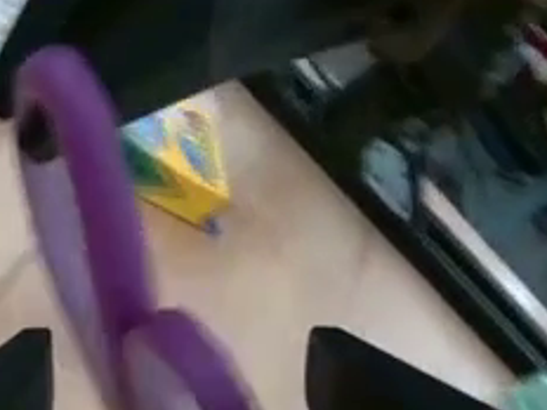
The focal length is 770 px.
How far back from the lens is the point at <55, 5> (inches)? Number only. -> 4.8
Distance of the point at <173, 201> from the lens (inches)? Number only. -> 16.4
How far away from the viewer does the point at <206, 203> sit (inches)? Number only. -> 16.7
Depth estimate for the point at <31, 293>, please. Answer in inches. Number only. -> 12.2
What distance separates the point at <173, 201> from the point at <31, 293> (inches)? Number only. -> 4.9
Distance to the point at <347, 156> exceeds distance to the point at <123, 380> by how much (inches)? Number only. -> 20.0
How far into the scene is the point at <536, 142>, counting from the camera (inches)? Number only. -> 122.2
